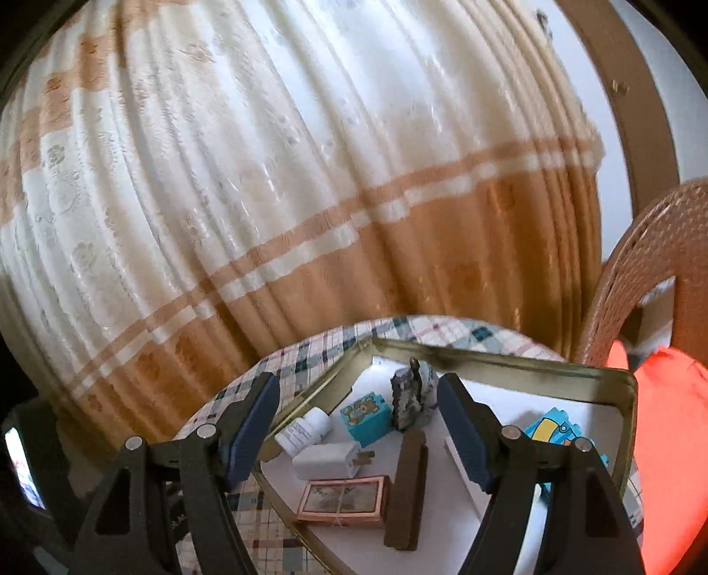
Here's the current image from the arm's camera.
is the framed card at pixel column 343, row 504 nearer to camera compared to the white plug at pixel column 327, row 460
[A] Yes
[B] No
A
is the white bottle at pixel column 305, row 431 nearer to camera compared to the brown bar at pixel column 407, row 482
[A] Yes
[B] No
B
is the tray at pixel column 486, row 358 nearer to camera compared to the spot at column 130, row 386
[A] No
[B] Yes
B
is the blue patterned box at pixel column 367, row 419 nearer to camera compared to the spot at column 456, row 245
[A] Yes
[B] No
A
is the spot at column 282, row 372 nearer to camera compared to the spot at column 482, row 162
[A] Yes
[B] No
A
is the spot at column 499, row 113 nearer to camera compared to the spot at column 293, row 500
[A] Yes
[B] No
B
